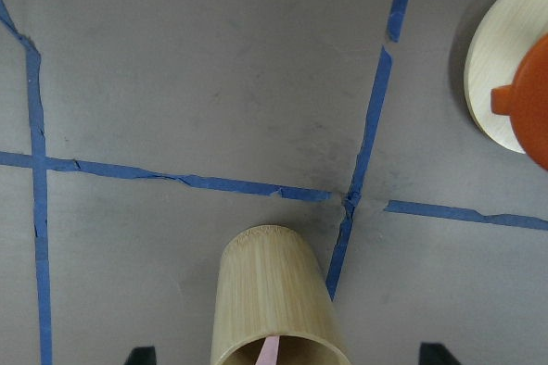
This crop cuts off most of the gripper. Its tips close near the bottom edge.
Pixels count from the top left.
Question: Measure the sideways offset of the cylinder near x=271, y=291 from the jaws. I need it in meters.
Answer: 0.002 to the left

Question: Robot self-check: advance 0.051m in gripper direction; still short of the cylinder near x=271, y=291? (Y/N)
Answer: Y

